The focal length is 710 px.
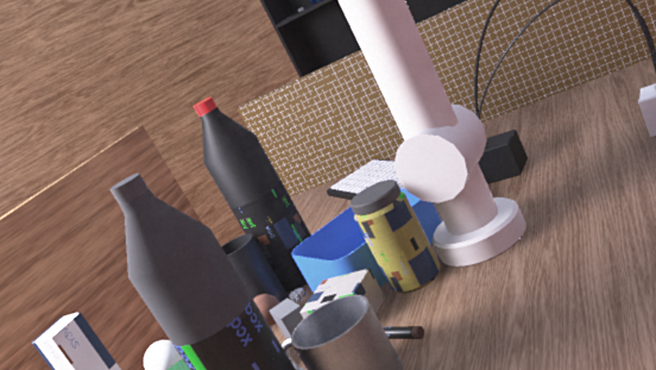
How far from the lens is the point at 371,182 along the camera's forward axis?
1.35 m

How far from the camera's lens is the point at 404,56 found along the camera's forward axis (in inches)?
32.37

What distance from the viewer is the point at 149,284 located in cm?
64.4

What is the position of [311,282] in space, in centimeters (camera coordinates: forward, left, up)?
(103.2, 2.3, -14.3)

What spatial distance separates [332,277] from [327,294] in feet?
0.15

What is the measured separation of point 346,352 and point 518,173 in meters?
0.50

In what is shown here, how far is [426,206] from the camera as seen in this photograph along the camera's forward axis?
0.99 m

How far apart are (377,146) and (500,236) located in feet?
2.17

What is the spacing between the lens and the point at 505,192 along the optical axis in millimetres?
1040

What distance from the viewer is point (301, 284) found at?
108.8 cm

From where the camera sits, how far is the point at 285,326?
90.6 centimetres

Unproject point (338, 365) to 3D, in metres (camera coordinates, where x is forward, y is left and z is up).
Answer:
(0.696, -0.010, -0.179)

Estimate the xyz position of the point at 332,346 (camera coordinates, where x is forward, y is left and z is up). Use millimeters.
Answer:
(690, -4, -159)

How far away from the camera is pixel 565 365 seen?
61.9 cm

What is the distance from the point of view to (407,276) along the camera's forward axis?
2.887 ft
